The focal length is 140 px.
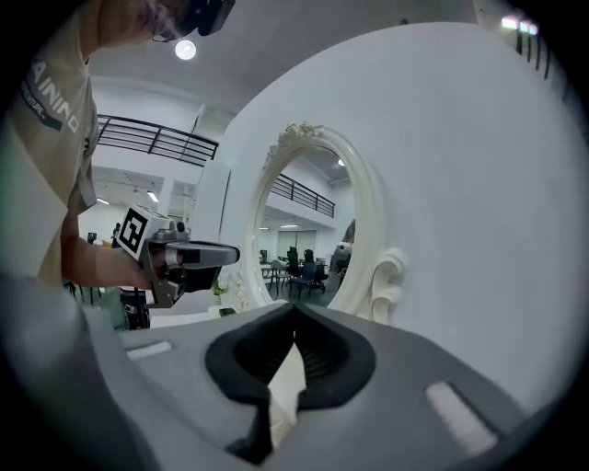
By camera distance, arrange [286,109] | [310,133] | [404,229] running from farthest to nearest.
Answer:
1. [286,109]
2. [310,133]
3. [404,229]

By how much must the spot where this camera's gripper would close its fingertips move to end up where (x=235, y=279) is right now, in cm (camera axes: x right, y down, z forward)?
(-30.8, 17.8, 55.6)

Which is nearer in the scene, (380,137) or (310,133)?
(380,137)

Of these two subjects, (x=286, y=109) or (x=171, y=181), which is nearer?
(x=286, y=109)

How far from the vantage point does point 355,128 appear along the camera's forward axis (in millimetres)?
306

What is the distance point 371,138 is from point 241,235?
763mm

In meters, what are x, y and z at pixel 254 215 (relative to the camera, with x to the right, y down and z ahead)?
(-0.192, -0.086, 0.618)

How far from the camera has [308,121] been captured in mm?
443

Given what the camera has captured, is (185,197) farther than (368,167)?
Yes

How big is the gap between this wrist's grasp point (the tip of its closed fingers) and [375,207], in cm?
23.5

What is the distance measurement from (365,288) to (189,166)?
4.903m

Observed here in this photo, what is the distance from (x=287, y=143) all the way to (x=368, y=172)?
1.155 ft

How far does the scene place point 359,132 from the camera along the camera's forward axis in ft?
0.978

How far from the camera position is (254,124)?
0.942 meters

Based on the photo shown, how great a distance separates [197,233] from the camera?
1.071m

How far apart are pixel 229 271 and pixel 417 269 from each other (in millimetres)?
769

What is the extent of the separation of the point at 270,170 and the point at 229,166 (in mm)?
1026

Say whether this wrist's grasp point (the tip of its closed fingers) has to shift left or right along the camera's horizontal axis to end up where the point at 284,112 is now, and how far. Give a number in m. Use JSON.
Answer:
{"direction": "left", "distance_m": 0.054}

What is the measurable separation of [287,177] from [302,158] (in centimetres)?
9.9

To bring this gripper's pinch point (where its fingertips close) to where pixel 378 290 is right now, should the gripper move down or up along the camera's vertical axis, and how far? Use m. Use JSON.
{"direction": "down", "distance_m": 0.049}

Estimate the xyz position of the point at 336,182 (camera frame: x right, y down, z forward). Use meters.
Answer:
(0.114, -0.148, 0.373)

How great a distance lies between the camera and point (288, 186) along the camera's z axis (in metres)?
0.541

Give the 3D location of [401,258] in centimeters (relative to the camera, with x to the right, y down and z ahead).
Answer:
(18.3, 4.3, 20.5)

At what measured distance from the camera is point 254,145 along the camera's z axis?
2.766ft

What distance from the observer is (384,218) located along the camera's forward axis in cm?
23.5

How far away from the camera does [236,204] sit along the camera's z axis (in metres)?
0.929

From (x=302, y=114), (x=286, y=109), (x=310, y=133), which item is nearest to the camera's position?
(x=310, y=133)
